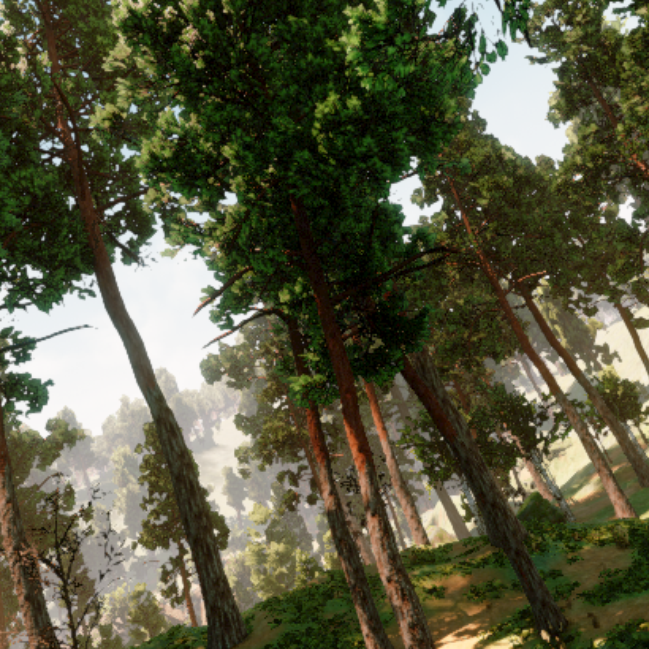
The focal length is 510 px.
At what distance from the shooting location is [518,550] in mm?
15379

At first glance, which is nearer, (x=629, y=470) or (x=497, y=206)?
(x=497, y=206)

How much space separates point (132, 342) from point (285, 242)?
995 cm

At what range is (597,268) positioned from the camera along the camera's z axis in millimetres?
46703

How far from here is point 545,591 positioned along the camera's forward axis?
1515cm

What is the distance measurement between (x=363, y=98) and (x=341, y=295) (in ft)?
15.5

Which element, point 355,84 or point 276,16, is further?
point 276,16

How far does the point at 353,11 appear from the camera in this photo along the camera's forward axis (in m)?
6.61

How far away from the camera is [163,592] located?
49600 mm

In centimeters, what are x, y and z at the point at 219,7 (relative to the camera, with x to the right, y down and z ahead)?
(-252, -762, 1155)

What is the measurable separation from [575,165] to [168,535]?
4507 cm

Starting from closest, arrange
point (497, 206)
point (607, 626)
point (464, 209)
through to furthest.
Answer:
point (607, 626) < point (497, 206) < point (464, 209)

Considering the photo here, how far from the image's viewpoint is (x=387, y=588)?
1195 centimetres

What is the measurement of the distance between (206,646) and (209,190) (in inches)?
731

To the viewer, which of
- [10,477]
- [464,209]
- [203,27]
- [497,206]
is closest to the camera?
[203,27]

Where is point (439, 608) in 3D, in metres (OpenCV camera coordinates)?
(4.10, 10.05, 18.96)

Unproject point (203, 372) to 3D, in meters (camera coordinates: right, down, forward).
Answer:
(-16.54, 6.21, 69.67)

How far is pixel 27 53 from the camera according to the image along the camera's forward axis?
2831cm

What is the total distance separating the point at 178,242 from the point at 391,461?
3072cm

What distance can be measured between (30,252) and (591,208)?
133 feet

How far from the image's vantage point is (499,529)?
1556 centimetres

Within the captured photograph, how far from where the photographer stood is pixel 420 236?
1847cm
